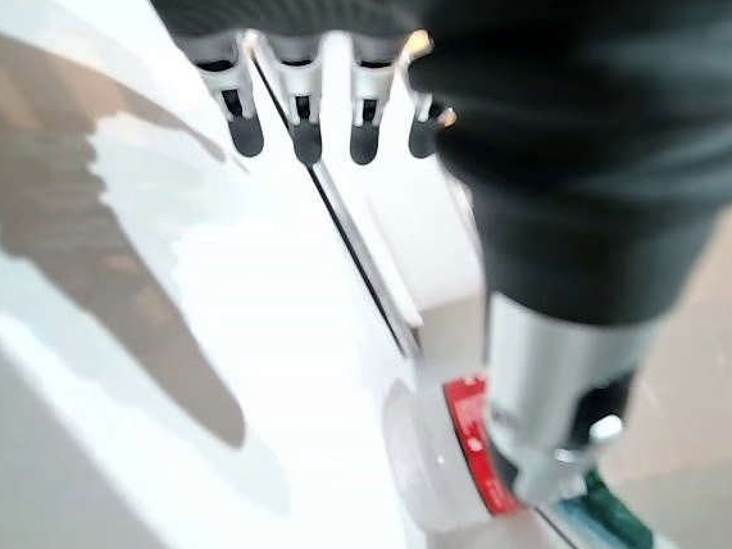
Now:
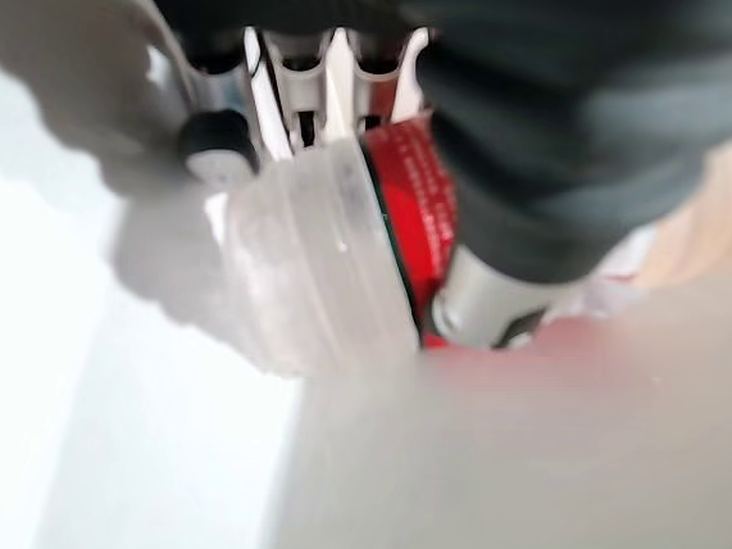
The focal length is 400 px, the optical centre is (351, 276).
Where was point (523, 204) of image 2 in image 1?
on the gripper
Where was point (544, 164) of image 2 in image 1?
on the gripper
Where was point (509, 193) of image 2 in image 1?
on the gripper
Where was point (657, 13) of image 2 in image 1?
on the gripper
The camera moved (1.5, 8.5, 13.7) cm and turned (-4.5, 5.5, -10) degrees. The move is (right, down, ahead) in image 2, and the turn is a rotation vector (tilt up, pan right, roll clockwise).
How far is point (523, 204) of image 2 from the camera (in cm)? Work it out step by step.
Match in image 1: it moves with the camera, so can't triangulate
Depth ≈ 5.9 cm
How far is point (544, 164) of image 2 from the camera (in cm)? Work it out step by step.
Match in image 1: it moves with the camera, so can't triangulate
Depth ≈ 5.5 cm
